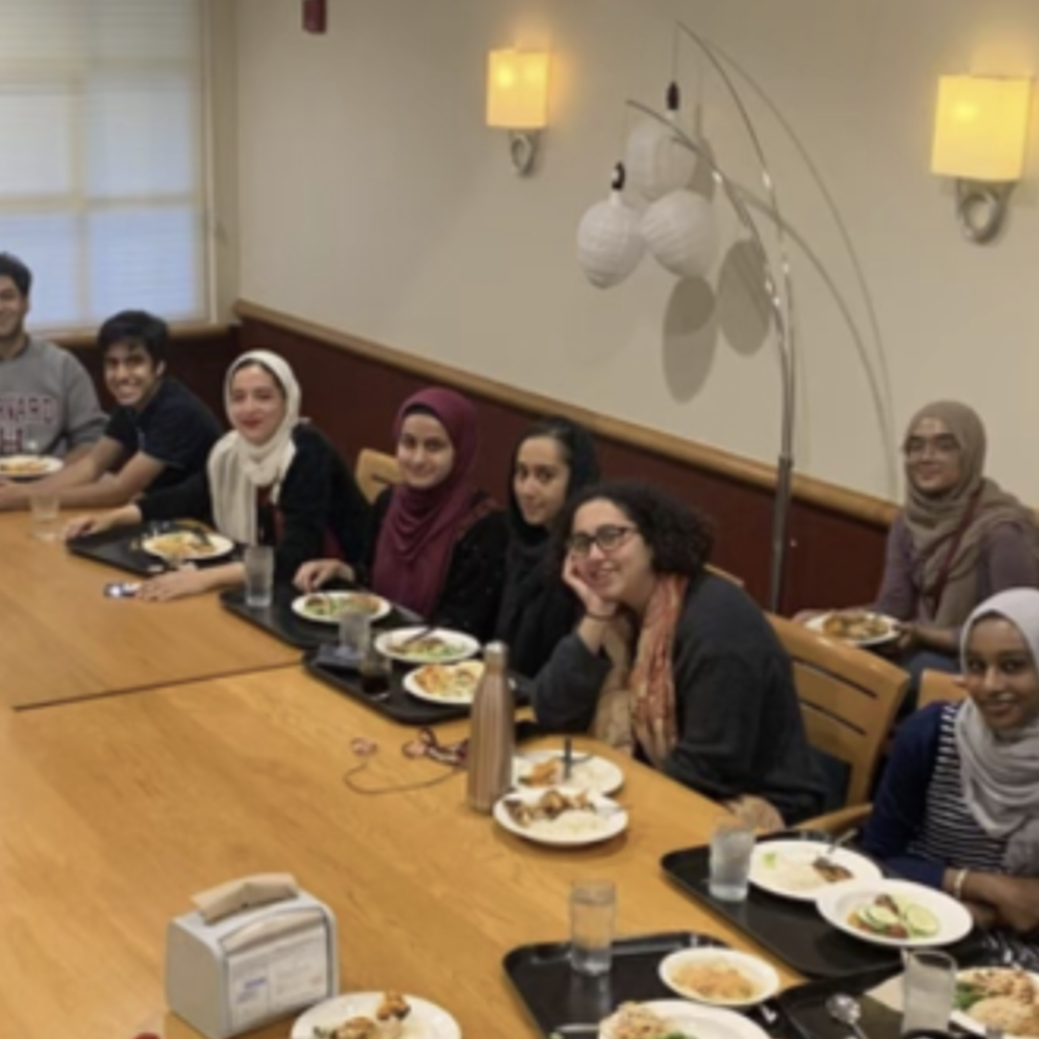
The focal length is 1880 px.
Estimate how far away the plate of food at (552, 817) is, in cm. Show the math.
Edge pixels: (493, 817), (629, 817)
Physical size ≈ 22.4 cm
Size in pixels = 629 − 493 = 136 px
Depth = focal length × physical size ÷ size in pixels = 1880 × 22.4 ÷ 136 = 309.6 cm
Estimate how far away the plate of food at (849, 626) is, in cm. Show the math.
Edge pixels: (799, 619), (900, 634)
Physical size ≈ 23.8 cm
Size in pixels = √((900 − 799)² + (634 − 619)²) = 102 px
Depth = focal length × physical size ÷ size in pixels = 1880 × 23.8 ÷ 102 = 438.7 cm
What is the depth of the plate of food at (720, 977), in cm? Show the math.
Edge pixels: (659, 964), (782, 988)
Physical size ≈ 17.1 cm
Size in pixels = √((782 − 659)² + (988 − 964)²) = 125 px
Depth = focal length × physical size ÷ size in pixels = 1880 × 17.1 ÷ 125 = 257.2 cm
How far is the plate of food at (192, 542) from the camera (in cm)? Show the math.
Edge pixels: (139, 549), (230, 539)
Physical size ≈ 23.1 cm
Size in pixels = √((230 − 139)² + (549 − 539)²) = 92 px
Depth = focal length × physical size ÷ size in pixels = 1880 × 23.1 ÷ 92 = 472.0 cm
